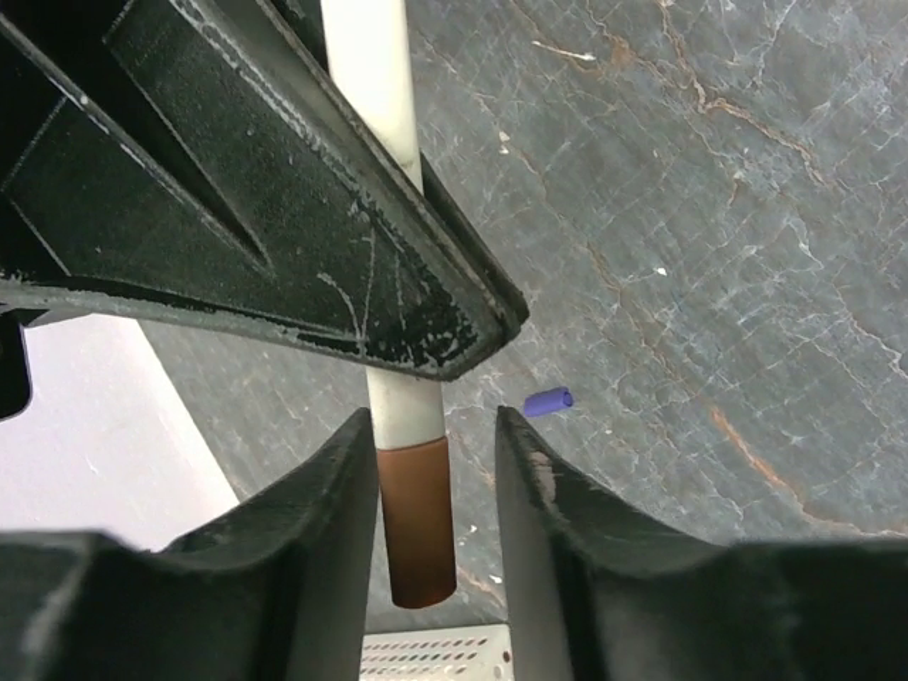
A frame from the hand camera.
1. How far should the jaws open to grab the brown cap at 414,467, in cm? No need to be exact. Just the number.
1
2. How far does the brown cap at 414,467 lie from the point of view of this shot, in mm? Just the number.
103
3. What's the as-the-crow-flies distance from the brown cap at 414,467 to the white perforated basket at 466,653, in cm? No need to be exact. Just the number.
44
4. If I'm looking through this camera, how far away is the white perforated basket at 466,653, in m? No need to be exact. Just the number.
0.48
